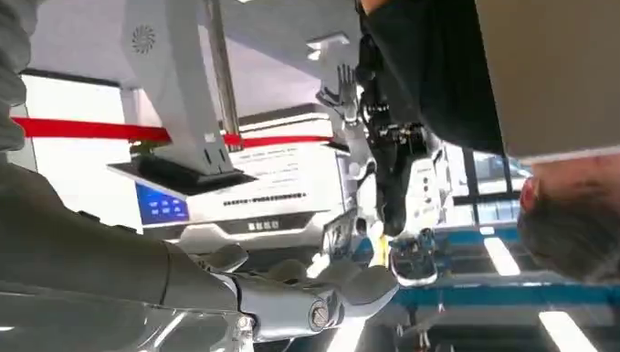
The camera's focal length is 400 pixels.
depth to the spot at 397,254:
94.9 inches
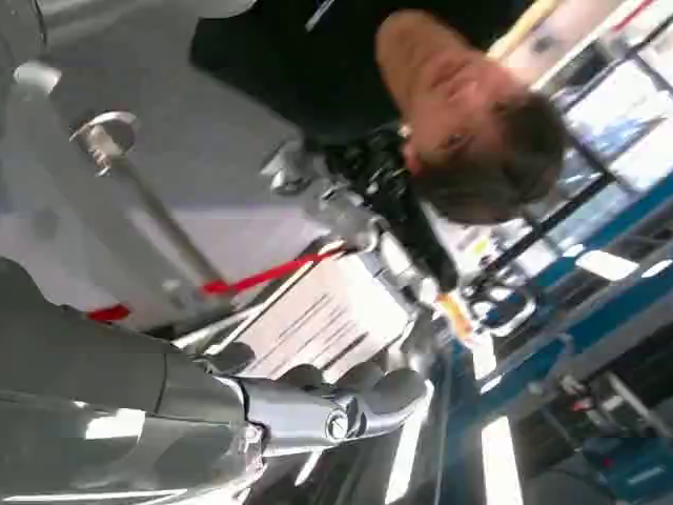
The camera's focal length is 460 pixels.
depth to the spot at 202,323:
48.3 inches
